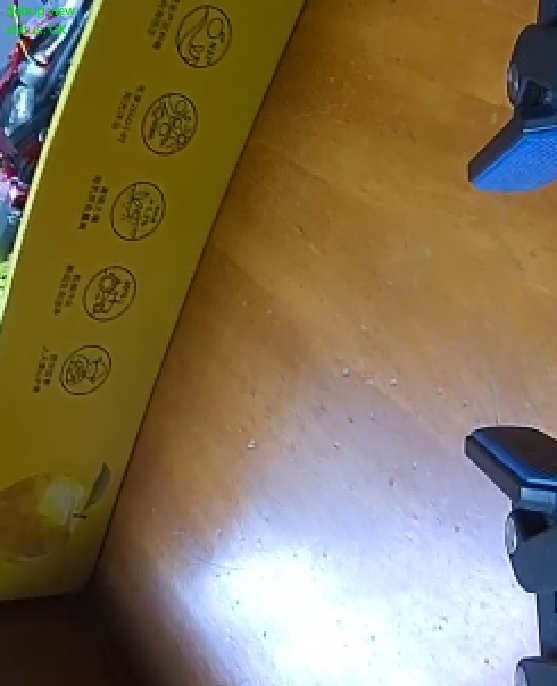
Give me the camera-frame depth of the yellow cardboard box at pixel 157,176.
The yellow cardboard box at pixel 157,176 is at a depth of 0.294m.
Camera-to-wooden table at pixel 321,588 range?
The range from the camera to the wooden table at pixel 321,588 is 0.259m.
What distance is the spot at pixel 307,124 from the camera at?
The estimated depth of the spot at pixel 307,124 from the camera is 0.283m.
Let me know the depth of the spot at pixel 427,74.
The estimated depth of the spot at pixel 427,74 from the camera is 0.236m.
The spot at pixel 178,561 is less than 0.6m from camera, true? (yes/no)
yes
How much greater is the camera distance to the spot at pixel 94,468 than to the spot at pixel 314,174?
Along the optical axis, the spot at pixel 94,468 is offset behind the spot at pixel 314,174 by 0.085m.
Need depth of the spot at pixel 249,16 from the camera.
Measured from the camera, the spot at pixel 249,16 is 0.277m away.
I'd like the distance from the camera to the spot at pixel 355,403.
The spot at pixel 355,403 is at a depth of 0.253m.
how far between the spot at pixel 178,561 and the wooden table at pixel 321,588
The Euclidean distance from the spot at pixel 178,561 to the wooden table at pixel 321,588 measures 0.101m.
